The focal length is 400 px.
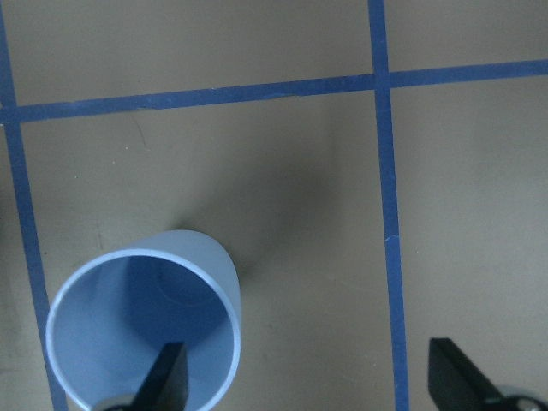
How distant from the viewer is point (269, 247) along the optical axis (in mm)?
263

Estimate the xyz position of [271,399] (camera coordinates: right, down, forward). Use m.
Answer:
(-0.003, 0.135, 0.277)

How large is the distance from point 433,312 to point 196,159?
0.621ft

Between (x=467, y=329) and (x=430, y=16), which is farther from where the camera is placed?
(x=467, y=329)

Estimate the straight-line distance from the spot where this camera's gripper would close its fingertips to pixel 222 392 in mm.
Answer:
39

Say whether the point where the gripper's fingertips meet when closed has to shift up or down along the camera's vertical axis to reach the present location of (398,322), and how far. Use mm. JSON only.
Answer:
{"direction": "down", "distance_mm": 22}

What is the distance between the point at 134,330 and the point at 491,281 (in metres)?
0.231

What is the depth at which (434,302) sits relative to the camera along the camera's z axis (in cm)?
27.1

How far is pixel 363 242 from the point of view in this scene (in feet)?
0.868

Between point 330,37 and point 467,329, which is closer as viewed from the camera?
point 330,37

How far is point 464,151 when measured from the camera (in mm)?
258

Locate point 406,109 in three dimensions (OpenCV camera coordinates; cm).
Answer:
(8.3, -6.1, 25.4)

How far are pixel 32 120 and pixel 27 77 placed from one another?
26mm

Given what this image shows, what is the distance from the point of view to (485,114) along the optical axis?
0.256 meters

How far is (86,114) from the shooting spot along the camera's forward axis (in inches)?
9.83

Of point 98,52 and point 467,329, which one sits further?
point 467,329

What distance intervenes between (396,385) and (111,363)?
192 millimetres

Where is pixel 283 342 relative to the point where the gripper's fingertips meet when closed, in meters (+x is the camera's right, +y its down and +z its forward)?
(-0.006, 0.036, 0.112)

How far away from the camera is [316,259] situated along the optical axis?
265 mm

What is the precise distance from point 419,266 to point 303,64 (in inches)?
6.02

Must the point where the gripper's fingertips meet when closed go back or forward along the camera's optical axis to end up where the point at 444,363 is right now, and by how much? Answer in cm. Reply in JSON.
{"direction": "back", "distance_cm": 2.9}

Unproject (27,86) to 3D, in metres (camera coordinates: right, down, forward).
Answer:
(-0.154, -0.074, 0.247)

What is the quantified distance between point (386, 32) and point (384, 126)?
0.058 metres

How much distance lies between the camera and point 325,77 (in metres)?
0.250

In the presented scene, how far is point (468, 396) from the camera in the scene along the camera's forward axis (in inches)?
4.50
